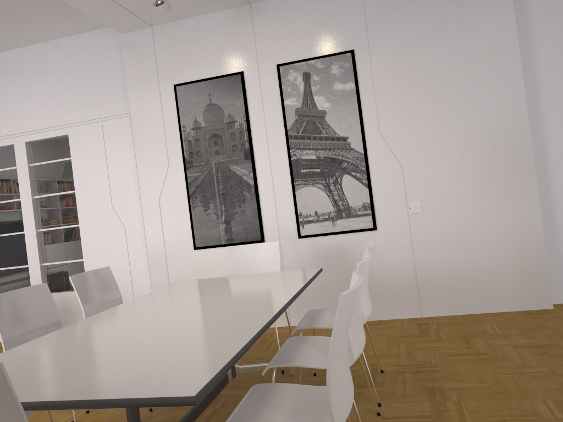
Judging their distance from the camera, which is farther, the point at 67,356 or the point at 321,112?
the point at 321,112

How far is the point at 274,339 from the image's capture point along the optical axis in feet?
14.9

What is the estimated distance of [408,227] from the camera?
4.68 meters

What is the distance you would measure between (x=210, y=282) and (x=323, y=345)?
4.32 feet

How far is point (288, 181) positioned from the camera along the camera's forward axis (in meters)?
4.94

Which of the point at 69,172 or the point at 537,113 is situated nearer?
the point at 537,113

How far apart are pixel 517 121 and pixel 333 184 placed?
1773 millimetres

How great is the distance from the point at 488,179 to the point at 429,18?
161 centimetres

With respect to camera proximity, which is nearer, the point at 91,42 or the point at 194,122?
the point at 194,122

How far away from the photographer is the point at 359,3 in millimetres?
4749

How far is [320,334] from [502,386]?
188 centimetres

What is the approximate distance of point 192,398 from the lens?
138cm

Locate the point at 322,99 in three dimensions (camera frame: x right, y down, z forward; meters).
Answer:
(0.41, -1.00, 4.83)

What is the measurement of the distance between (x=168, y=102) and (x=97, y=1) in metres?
1.17

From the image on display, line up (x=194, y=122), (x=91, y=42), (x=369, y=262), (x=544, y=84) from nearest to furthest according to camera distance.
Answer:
(x=369, y=262) < (x=544, y=84) < (x=194, y=122) < (x=91, y=42)

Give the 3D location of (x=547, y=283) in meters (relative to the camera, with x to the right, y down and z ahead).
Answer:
(2.41, 0.75, 4.41)

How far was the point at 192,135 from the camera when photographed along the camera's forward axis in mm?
5159

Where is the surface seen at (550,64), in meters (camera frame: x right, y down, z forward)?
(2.49, -1.26, 4.52)

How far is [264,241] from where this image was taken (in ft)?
16.4

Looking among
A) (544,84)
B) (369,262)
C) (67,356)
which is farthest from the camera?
(544,84)

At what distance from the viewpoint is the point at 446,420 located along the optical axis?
8.41ft

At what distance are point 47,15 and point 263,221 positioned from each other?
311 cm

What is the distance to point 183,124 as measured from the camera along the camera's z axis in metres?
5.18
